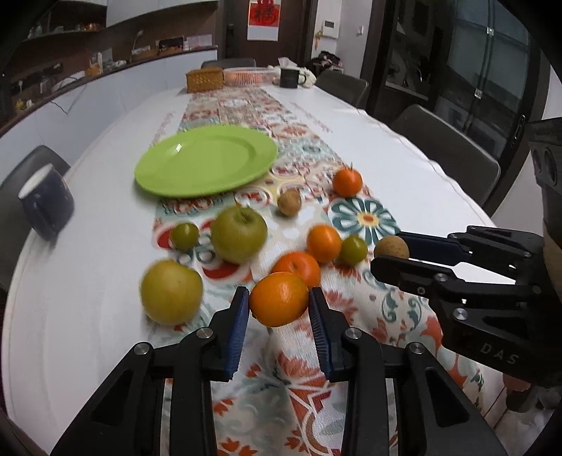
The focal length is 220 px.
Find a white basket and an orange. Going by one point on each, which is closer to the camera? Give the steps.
White basket: at (241, 76), depth: about 74.6 cm
Orange: at (280, 296), depth: about 11.6 cm
Comparison: 11.6 < 74.6
Answer: orange
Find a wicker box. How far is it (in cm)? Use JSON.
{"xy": [202, 79], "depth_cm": 67.8}
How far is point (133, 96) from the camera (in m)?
1.278
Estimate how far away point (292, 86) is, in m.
0.783
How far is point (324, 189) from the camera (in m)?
0.278
